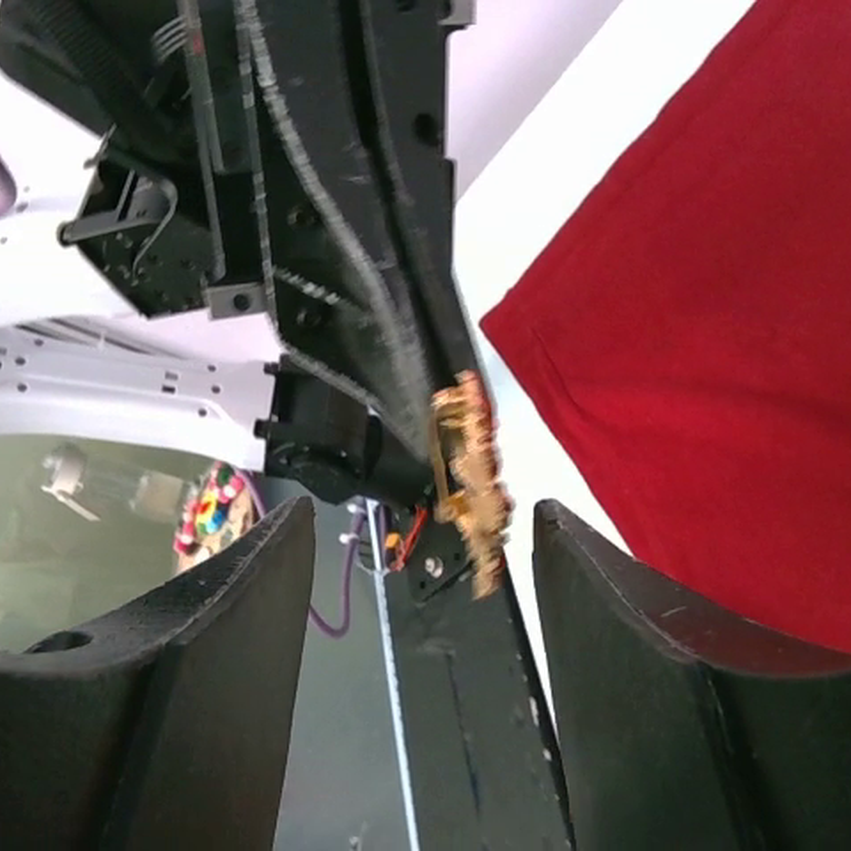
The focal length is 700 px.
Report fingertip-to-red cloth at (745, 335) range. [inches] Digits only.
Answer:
11.3
